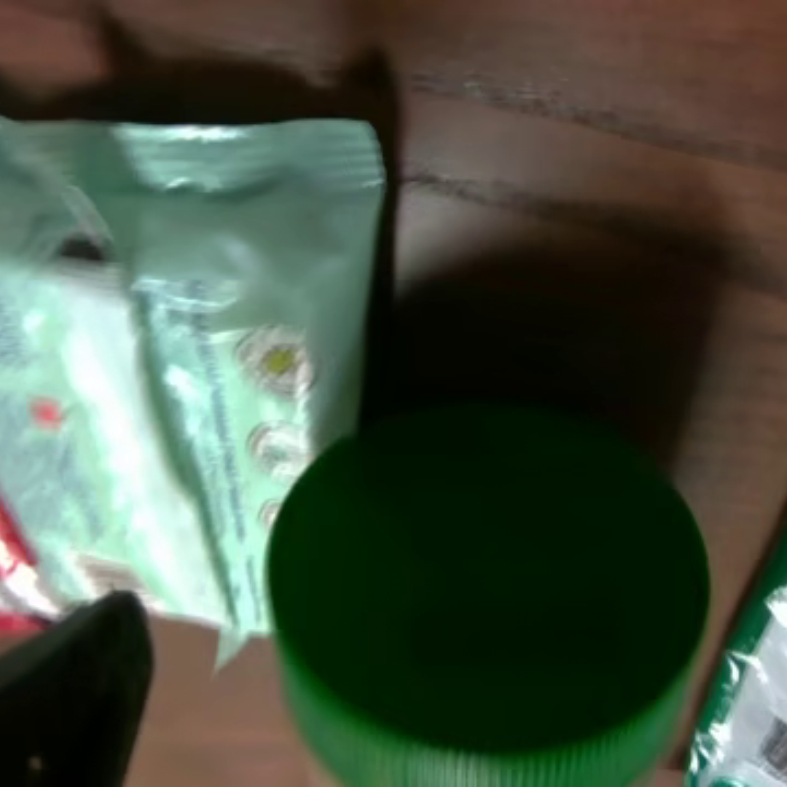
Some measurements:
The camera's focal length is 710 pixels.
- TCP approach offset of the jar: 1 centimeter
- the green plastic glove packet at (119, 265) fingertip range: 7 centimeters
